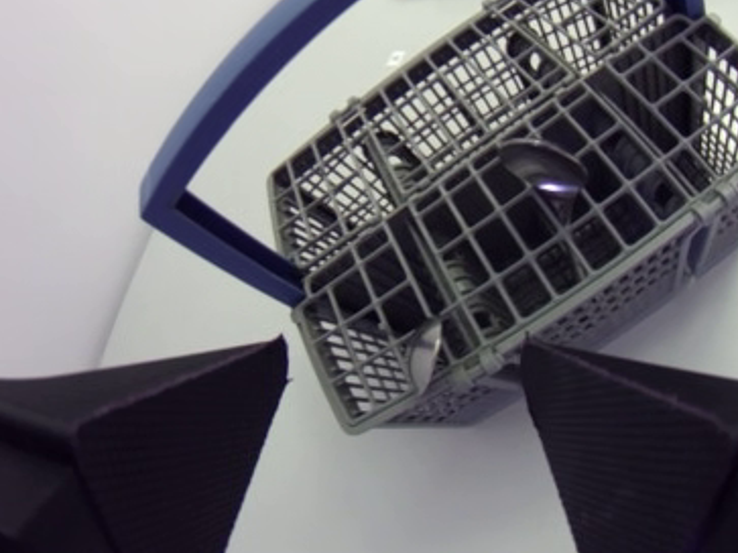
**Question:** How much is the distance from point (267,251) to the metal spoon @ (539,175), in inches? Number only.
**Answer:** 4.4

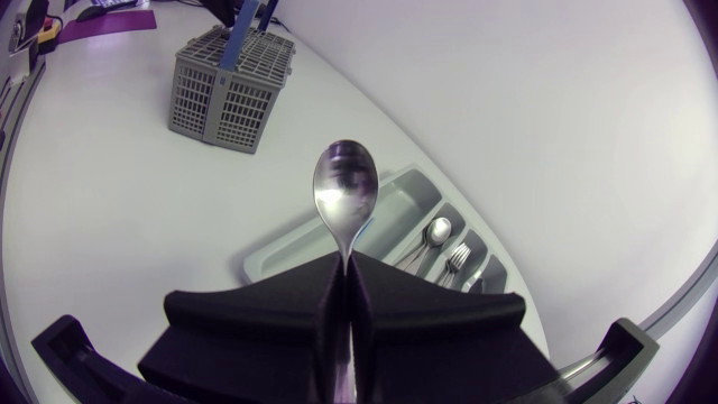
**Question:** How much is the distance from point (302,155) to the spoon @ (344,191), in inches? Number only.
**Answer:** 12.5

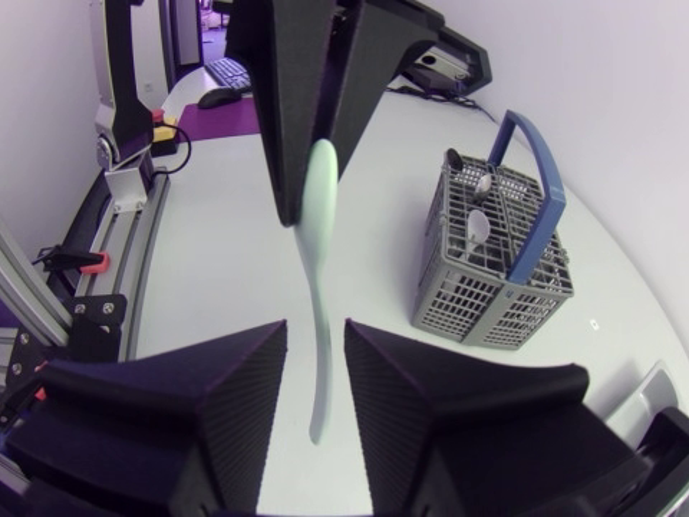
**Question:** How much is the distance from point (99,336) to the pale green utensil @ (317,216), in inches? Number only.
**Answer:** 10.9

